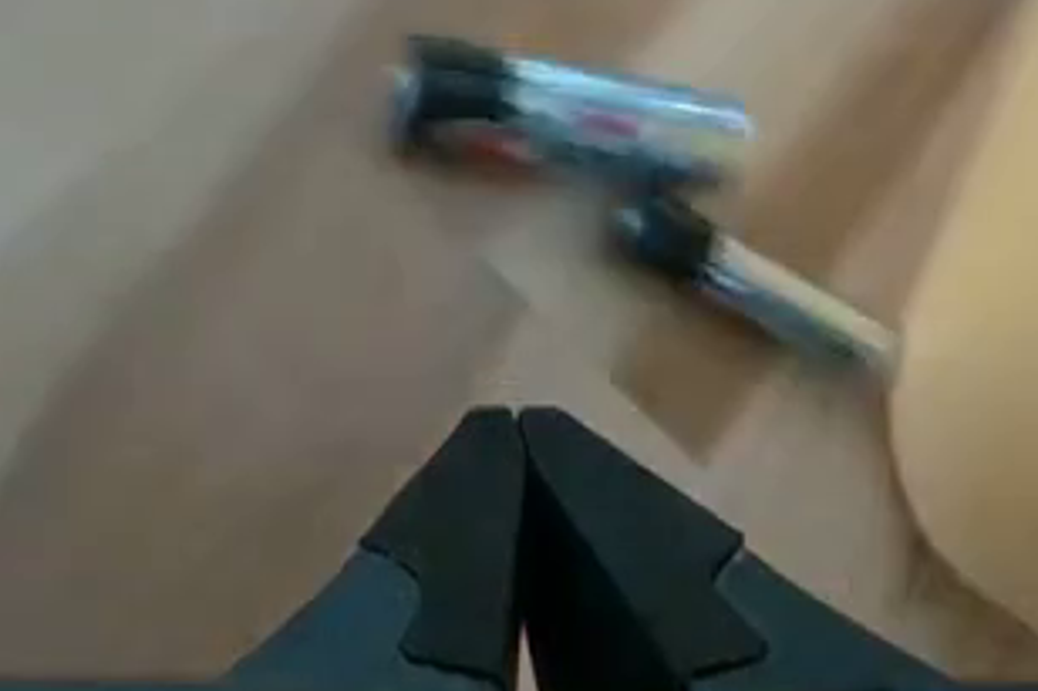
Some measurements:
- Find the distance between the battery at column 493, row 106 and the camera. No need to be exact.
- ~15 cm
